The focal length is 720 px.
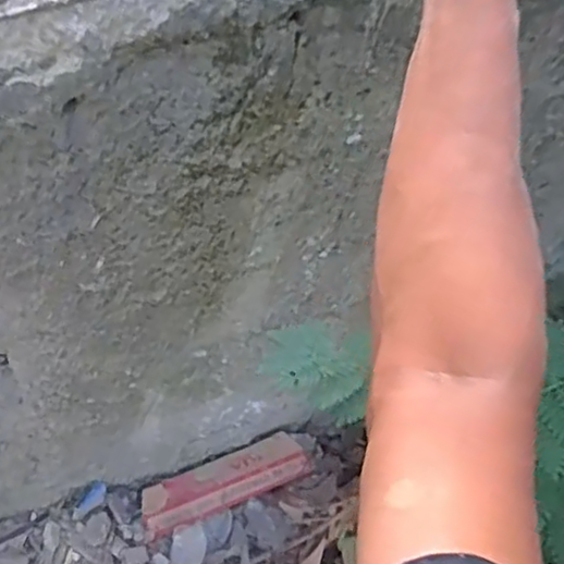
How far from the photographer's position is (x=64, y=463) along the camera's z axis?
1.273 meters

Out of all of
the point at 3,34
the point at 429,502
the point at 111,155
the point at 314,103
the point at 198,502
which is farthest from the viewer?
the point at 198,502

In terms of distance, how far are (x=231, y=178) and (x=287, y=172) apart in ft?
0.257

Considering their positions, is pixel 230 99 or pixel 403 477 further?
pixel 230 99

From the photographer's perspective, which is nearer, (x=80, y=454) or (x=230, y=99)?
(x=230, y=99)

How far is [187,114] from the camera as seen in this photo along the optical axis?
733 millimetres

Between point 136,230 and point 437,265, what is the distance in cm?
52.1

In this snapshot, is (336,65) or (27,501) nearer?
(336,65)

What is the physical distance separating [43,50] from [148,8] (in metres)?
0.094

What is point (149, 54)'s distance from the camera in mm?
662

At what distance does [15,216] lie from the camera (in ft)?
2.378

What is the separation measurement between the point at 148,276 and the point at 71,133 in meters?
0.274

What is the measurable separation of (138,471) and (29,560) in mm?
286

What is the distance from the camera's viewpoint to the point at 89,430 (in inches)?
47.50

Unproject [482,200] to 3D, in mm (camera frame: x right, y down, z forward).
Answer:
(98, -39, 391)

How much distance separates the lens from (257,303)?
1096mm

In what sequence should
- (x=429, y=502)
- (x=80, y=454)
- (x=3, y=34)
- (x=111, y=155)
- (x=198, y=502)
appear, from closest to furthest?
(x=429, y=502)
(x=3, y=34)
(x=111, y=155)
(x=80, y=454)
(x=198, y=502)

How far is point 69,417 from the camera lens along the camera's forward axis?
1.134 metres

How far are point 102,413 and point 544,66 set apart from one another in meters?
0.803

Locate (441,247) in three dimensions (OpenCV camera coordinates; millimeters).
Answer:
(78, -16, 386)

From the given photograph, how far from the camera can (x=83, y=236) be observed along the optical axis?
0.797 meters

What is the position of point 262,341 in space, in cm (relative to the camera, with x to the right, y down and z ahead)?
(-3.5, 10.0, 119.7)

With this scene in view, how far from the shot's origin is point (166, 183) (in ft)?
2.611
